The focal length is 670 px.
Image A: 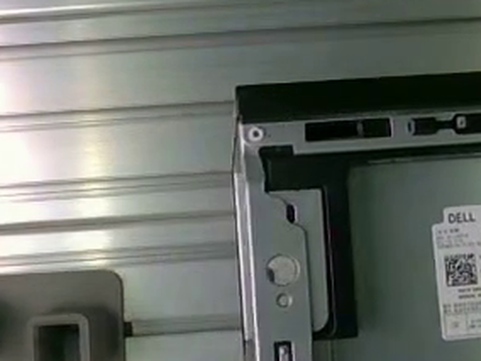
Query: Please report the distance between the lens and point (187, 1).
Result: ~38.3 centimetres
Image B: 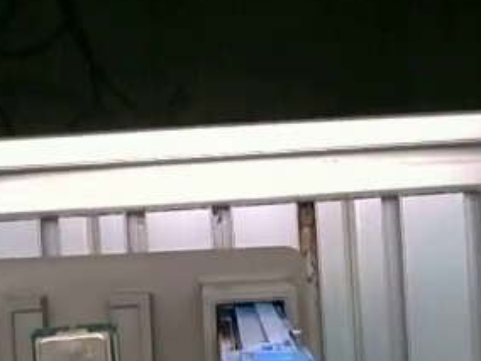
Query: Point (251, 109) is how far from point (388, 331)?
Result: ~84.6 centimetres
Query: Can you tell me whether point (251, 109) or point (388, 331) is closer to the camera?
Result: point (388, 331)
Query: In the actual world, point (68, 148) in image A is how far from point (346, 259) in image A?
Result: ~21.9 centimetres
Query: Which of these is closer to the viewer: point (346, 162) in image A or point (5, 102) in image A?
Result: point (346, 162) in image A
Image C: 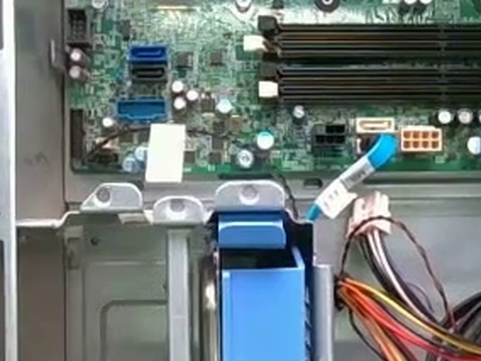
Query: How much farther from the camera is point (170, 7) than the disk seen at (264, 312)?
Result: ~14.5 centimetres
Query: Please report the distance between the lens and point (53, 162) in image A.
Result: ~37.4 centimetres
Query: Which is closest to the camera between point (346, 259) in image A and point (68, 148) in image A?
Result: point (346, 259) in image A
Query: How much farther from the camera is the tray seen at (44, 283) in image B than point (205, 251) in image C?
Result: 12.3 centimetres
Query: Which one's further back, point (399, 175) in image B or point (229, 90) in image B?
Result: point (229, 90) in image B
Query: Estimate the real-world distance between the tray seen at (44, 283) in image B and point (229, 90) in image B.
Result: ~86.3 centimetres
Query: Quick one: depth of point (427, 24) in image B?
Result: ~115.4 centimetres
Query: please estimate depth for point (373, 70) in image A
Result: ~38.1 centimetres
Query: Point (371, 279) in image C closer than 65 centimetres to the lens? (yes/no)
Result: yes
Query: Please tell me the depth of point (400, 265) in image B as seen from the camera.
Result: ~31.5 centimetres
